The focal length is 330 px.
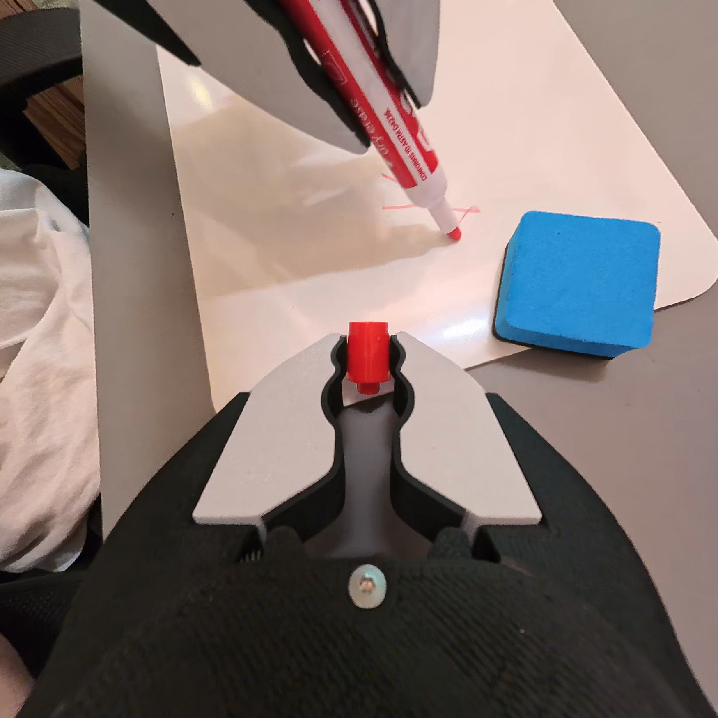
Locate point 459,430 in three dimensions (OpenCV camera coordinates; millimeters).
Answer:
(25, 18, 82)

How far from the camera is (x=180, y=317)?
0.173 m

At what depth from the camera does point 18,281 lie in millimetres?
255

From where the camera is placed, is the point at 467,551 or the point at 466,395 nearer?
the point at 467,551

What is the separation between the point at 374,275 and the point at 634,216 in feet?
0.391

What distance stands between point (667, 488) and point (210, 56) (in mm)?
205

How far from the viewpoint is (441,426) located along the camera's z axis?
8.3 centimetres

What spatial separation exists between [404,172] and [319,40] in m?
0.045

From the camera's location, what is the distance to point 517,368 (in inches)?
5.46

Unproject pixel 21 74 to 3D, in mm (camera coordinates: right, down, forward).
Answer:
(-328, -277, 329)

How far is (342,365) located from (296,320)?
5.1 cm

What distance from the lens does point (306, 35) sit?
93 mm

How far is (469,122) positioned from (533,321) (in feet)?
0.397

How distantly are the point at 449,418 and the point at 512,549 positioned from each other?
33 millimetres

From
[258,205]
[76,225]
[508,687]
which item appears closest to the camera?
[508,687]

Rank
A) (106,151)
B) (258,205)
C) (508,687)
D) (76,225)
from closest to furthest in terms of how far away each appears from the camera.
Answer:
1. (508,687)
2. (258,205)
3. (106,151)
4. (76,225)

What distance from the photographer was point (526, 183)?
0.514ft

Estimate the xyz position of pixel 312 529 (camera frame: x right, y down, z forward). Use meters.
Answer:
(-0.010, 0.038, 0.074)

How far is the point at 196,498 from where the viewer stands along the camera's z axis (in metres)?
0.068

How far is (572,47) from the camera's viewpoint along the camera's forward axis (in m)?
0.171

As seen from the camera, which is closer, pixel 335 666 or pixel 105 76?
pixel 335 666

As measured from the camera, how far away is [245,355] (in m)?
0.161

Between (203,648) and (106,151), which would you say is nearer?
(203,648)
